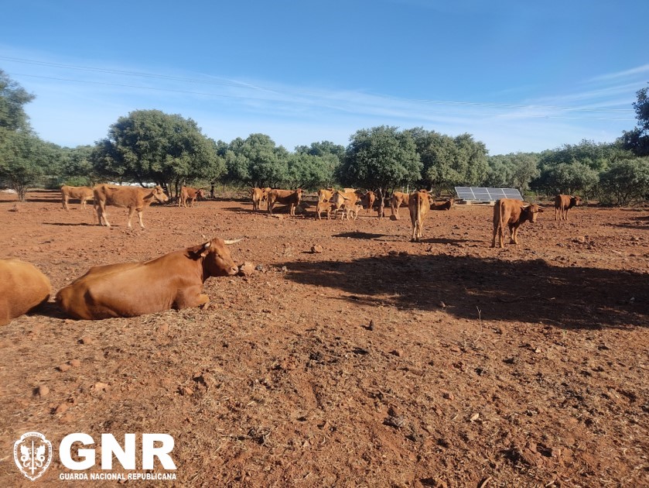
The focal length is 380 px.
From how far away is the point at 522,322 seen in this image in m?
6.86

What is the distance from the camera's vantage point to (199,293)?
6.98 m

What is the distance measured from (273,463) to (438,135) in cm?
4615

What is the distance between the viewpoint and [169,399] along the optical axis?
4117 mm

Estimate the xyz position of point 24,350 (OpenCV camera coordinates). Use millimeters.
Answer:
(-3926, 1391, 5020)

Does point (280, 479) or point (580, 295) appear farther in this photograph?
point (580, 295)

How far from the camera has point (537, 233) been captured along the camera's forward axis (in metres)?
17.3

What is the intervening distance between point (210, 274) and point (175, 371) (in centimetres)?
299

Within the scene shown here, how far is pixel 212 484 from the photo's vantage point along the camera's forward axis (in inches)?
120

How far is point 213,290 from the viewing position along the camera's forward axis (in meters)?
7.98

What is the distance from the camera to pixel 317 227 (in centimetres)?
1916

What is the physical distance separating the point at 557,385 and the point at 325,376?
9.35 feet

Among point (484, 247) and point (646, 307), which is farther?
point (484, 247)

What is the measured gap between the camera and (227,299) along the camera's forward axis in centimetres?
749

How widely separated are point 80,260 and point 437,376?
9.59 metres

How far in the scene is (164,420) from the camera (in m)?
3.77

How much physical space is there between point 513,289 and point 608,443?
17.8 feet

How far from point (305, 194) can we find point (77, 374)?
181 ft

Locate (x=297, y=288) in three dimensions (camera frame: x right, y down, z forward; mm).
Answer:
(-600, 986, 8508)

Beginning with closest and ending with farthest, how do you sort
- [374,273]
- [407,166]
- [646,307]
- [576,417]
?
1. [576,417]
2. [646,307]
3. [374,273]
4. [407,166]

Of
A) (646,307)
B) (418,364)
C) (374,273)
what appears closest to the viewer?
(418,364)

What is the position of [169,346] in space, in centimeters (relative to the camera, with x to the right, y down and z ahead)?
(-214, 141, 527)

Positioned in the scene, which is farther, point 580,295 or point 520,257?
point 520,257
